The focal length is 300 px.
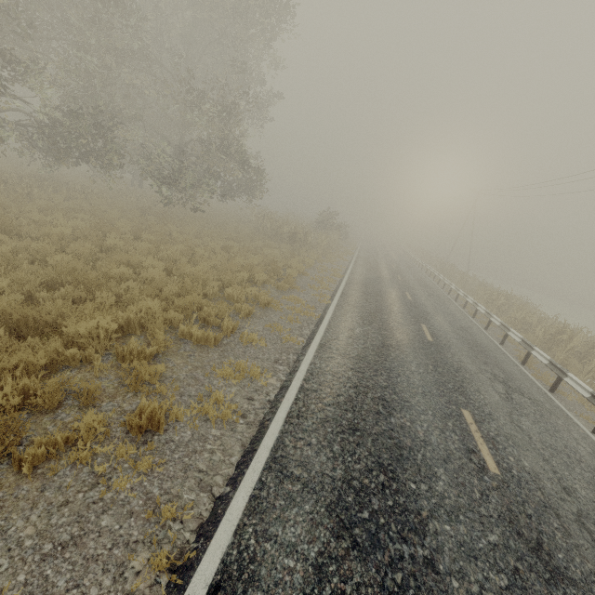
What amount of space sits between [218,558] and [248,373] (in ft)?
10.8

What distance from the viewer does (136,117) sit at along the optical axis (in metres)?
17.3

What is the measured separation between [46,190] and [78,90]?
540 centimetres

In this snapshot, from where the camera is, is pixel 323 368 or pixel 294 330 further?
pixel 294 330

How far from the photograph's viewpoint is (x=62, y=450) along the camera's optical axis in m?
3.54

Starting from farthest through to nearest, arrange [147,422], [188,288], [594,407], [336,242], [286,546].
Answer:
[336,242] → [594,407] → [188,288] → [147,422] → [286,546]

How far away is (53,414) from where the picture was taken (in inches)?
156

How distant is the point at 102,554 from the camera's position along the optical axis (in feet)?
9.08

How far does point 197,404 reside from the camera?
4859mm

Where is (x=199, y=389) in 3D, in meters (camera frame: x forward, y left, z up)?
(5.22, 1.72, -1.61)

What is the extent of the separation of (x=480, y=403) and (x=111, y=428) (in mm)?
7558

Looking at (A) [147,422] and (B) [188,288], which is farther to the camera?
(B) [188,288]

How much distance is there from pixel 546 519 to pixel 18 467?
686cm

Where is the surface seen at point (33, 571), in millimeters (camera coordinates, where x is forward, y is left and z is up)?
(2537, 2248, -2335)

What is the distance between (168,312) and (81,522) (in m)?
4.37

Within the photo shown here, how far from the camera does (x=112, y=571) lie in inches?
105

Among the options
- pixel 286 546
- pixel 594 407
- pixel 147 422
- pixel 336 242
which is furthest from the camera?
pixel 336 242

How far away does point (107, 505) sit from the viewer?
124 inches

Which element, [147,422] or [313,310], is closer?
[147,422]

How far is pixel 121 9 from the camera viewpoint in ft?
43.7

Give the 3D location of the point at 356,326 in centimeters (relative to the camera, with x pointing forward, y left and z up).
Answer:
(981, -195, -97)

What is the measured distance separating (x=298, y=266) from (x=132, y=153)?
18578mm

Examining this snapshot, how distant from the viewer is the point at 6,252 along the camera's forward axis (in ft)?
23.4
